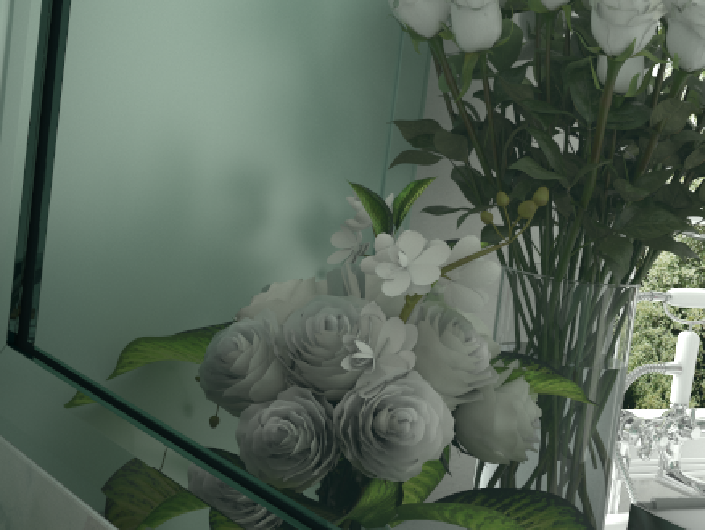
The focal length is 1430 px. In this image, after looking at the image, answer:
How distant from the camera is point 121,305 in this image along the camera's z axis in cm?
101

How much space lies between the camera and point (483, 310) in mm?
672

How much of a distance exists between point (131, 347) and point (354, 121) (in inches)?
12.0

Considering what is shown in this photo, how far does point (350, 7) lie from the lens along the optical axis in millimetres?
779

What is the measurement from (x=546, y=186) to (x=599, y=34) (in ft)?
0.23

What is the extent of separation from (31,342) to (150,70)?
29 cm

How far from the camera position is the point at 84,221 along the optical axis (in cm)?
107

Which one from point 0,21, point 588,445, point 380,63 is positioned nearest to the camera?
point 588,445

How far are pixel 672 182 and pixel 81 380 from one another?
60 centimetres

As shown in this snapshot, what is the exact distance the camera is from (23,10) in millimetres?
1165

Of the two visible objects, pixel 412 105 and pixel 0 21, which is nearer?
pixel 412 105

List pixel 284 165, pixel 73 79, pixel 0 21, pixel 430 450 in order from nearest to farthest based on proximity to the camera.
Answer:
pixel 430 450 < pixel 284 165 < pixel 73 79 < pixel 0 21

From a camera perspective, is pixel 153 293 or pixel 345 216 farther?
pixel 153 293

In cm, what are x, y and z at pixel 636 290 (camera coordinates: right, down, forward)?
(12, 1, 59)

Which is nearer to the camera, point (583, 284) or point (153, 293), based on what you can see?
point (583, 284)

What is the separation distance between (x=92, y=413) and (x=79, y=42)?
29 cm

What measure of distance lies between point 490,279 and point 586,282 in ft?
0.21

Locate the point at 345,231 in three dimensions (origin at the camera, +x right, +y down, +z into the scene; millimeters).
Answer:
(-4, -18, 773)

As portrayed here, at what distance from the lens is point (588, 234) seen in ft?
2.02

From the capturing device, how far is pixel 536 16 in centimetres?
65

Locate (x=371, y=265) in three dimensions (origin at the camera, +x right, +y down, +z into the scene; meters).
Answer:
(0.01, 0.00, 0.75)

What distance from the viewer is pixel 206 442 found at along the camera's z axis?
0.89 meters

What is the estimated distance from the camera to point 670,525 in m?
0.57
